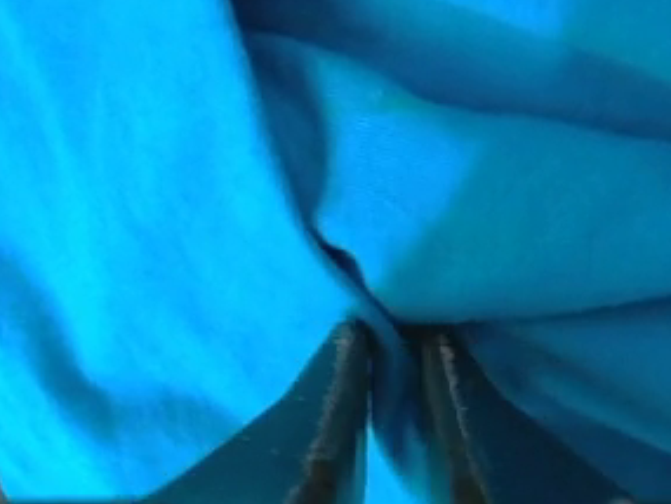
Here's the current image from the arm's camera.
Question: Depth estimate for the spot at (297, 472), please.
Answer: roughly 89 millimeters

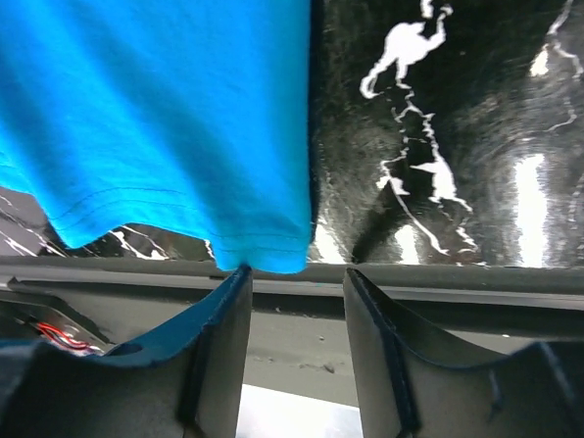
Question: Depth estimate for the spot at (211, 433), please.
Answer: roughly 85 millimeters

